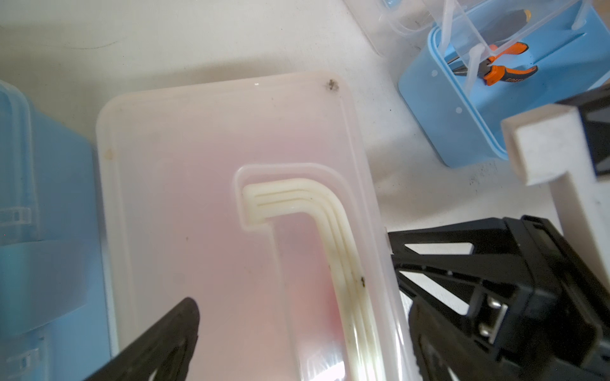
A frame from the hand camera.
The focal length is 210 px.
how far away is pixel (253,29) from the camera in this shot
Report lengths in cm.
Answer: 26.4 cm
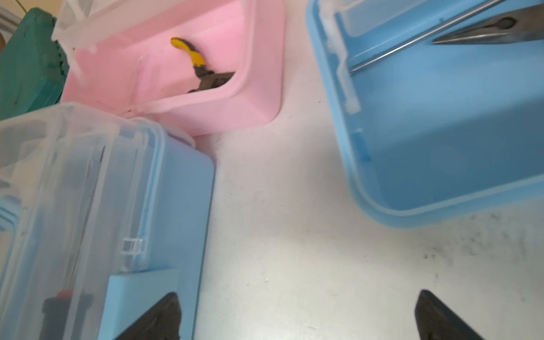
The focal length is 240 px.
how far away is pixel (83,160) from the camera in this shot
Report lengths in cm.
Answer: 18.1 cm
